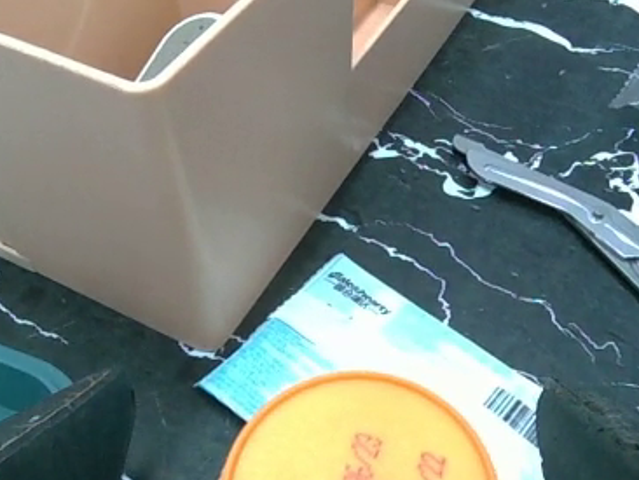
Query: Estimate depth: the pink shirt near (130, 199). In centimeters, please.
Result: no pink shirt in view
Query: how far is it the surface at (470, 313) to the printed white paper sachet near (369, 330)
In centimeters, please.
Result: 3.1
